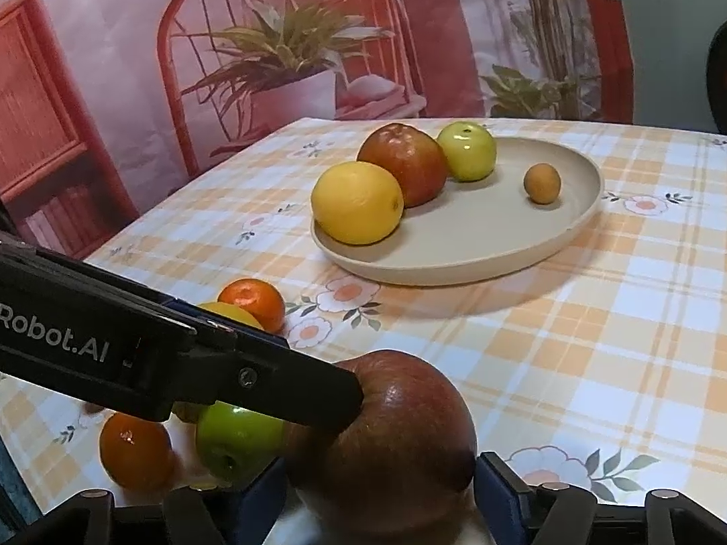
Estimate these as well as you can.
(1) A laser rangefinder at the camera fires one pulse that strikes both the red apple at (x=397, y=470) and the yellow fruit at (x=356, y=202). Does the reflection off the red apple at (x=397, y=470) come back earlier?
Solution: Yes.
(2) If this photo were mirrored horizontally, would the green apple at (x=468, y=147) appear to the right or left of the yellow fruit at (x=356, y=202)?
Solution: Left.
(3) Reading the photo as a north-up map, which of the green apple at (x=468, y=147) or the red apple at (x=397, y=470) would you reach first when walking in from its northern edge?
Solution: The green apple.
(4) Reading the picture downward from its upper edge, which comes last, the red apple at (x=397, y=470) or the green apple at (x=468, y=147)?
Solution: The red apple.
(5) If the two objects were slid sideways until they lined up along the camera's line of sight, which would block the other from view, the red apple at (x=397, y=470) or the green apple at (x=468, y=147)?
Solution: The red apple.
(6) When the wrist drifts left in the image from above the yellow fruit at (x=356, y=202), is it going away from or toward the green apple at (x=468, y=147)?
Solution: Away from.
